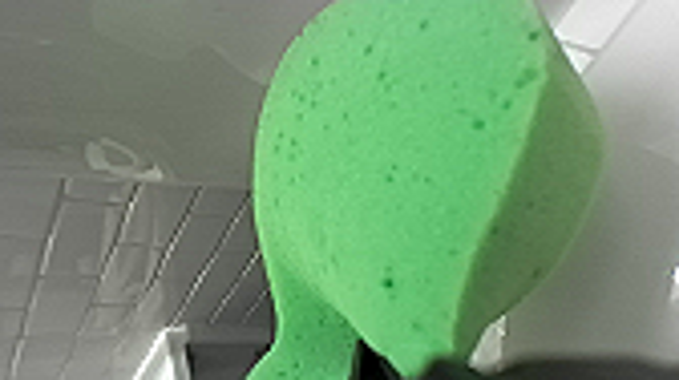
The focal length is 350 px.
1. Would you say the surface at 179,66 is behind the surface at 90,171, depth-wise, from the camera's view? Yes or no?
No
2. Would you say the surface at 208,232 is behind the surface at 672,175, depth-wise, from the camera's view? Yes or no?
Yes
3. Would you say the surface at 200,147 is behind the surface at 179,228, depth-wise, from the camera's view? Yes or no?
No
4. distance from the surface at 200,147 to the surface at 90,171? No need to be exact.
Straight line: 8 centimeters.
